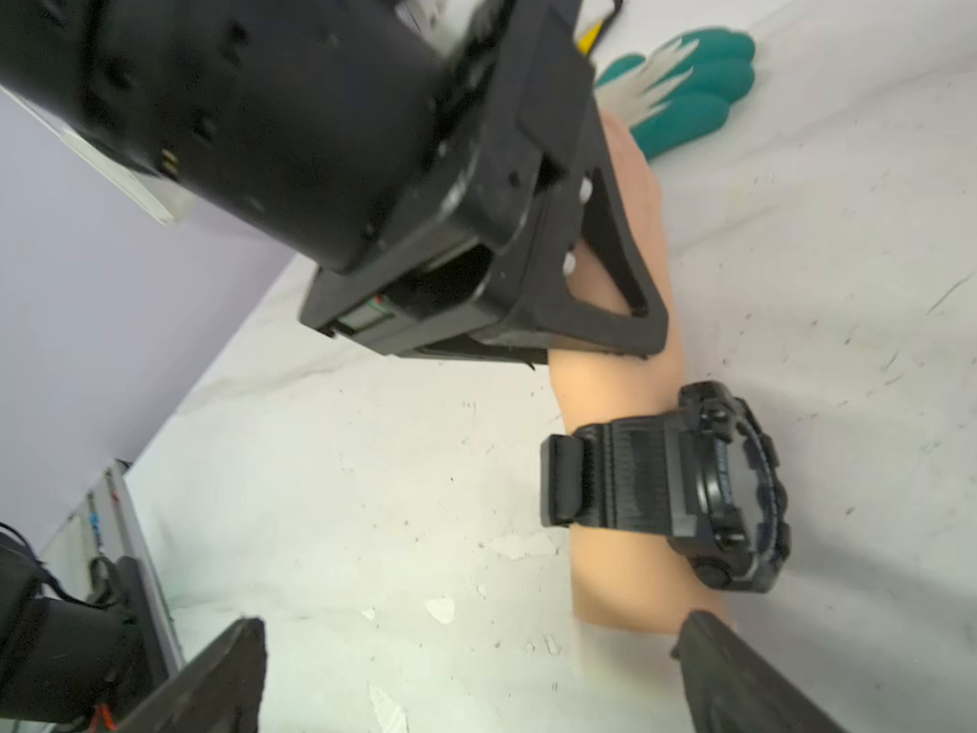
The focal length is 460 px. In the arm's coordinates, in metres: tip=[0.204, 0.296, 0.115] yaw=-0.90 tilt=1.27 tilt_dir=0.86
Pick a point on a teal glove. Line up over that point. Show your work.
Teal glove: pixel (673, 94)
Going straight down, the gripper lands at: (624, 720)
Offset right in the picture ≈ 0.114 m
Offset up in the picture ≈ 0.296 m
Picture right, in the arm's axes = (cos(yaw), sin(yaw)) = (cos(-0.90), sin(-0.90)) = (0.622, -0.783)
Picture up, in the arm's axes = (-sin(yaw), cos(yaw)) = (0.783, 0.622)
Move = offset right × picture right + offset up × picture up = 0.114 × (0.622, -0.783) + 0.296 × (0.783, 0.622) = (0.303, 0.095) m
Goal = tip + move = (0.204, 0.296) + (0.303, 0.095) = (0.507, 0.391) m
Distance to move = √(0.303² + 0.095²) = 0.318 m
Lined up to begin with (within 0.02 m)? 0.318 ≥ 0.02, so no
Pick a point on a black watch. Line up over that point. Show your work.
Black watch: pixel (677, 473)
Going straight down, the gripper lands at: (624, 720)
Offset right in the picture ≈ 0.047 m
Offset up in the picture ≈ 0.040 m
Picture right, in the arm's axes = (cos(yaw), sin(yaw)) = (cos(-0.90), sin(-0.90)) = (0.622, -0.783)
Picture up, in the arm's axes = (-sin(yaw), cos(yaw)) = (0.783, 0.622)
Move = offset right × picture right + offset up × picture up = 0.047 × (0.622, -0.783) + 0.040 × (0.783, 0.622) = (0.061, -0.012) m
Goal = tip + move = (0.204, 0.296) + (0.061, -0.012) = (0.265, 0.284) m
Distance to move = √(0.061² + (-0.012)²) = 0.062 m
Lined up to begin with (within 0.02 m)? 0.062 ≥ 0.02, so no
